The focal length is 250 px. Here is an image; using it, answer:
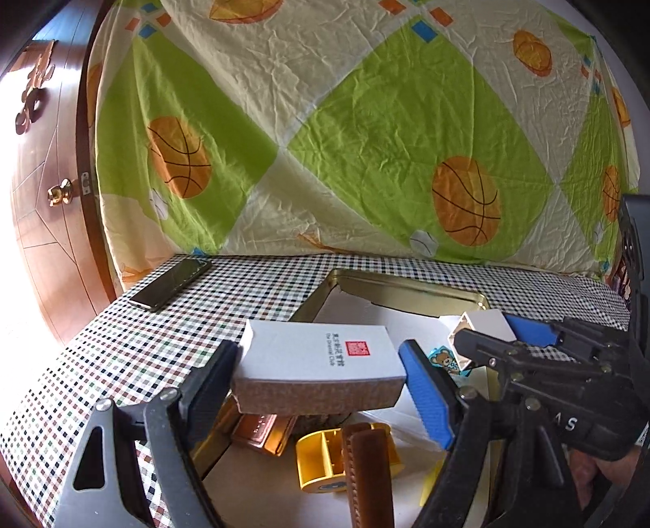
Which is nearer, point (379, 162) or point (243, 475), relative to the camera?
point (243, 475)

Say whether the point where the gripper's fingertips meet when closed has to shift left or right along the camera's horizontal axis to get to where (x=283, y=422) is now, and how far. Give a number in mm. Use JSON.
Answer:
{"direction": "left", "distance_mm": 21}

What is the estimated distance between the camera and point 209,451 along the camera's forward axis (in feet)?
0.392

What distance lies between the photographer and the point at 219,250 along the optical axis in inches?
16.90

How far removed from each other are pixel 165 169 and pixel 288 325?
0.408m

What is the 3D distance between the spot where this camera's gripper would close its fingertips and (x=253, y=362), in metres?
0.040

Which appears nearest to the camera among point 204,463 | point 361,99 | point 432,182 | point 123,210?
point 204,463

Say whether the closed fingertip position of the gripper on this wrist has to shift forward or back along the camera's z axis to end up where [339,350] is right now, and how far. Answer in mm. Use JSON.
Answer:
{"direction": "back", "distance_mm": 21}

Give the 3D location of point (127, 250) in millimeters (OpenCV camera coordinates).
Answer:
(-421, -59, 431)

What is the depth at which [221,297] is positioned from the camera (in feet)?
1.092

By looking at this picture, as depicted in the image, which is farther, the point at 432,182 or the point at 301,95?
the point at 432,182

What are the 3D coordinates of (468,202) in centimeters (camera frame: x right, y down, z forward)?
(25.7, -12.8, 35.4)

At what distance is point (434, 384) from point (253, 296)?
293 mm

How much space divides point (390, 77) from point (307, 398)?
0.412 metres

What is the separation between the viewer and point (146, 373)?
19.9 centimetres

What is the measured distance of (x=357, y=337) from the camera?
0.116 metres

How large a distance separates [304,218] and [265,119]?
0.598 feet

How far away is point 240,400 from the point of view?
9.7 cm

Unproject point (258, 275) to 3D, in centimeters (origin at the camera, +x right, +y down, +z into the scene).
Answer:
(-9.6, -0.4, 39.6)

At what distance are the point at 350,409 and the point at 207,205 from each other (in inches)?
15.82

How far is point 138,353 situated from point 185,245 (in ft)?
0.890

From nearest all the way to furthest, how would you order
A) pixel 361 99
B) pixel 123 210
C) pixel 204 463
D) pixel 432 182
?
1. pixel 204 463
2. pixel 361 99
3. pixel 432 182
4. pixel 123 210

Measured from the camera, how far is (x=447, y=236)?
39.3cm

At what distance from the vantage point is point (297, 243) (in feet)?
1.449

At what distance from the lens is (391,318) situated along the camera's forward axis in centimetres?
28.5

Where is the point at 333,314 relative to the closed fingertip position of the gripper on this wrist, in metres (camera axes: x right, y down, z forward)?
(0.018, 0.007, 0.148)

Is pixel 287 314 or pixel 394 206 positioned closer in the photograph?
pixel 287 314
